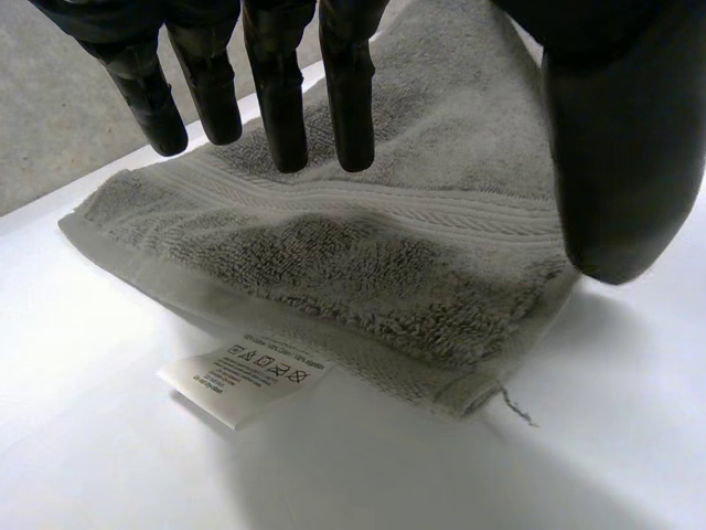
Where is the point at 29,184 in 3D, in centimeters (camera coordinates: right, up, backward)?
(-43.0, 11.1, -56.7)

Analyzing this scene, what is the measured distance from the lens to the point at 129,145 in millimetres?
620

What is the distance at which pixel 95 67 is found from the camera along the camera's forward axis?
57.2 centimetres

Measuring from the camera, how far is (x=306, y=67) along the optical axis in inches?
28.60

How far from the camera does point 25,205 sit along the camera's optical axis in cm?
56.0

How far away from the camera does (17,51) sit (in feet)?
1.718

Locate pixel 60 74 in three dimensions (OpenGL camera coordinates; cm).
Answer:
(-37.9, 25.0, -55.3)

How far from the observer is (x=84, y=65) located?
56.4 cm

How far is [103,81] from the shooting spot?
58.0 centimetres

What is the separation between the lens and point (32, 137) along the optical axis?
0.555m

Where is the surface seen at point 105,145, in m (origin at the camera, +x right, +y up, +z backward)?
(-0.350, 0.174, -0.604)

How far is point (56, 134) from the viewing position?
569mm
